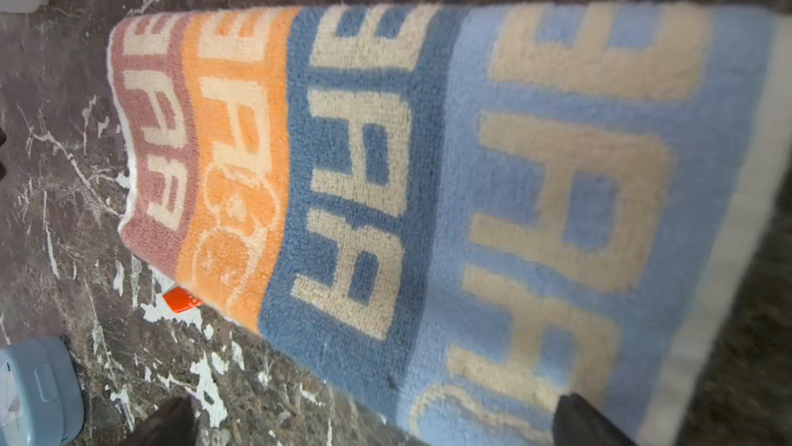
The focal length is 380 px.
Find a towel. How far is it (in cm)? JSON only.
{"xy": [465, 198], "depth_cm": 10.8}
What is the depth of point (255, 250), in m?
0.16
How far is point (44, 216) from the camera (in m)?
0.35
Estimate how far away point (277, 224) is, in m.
0.15
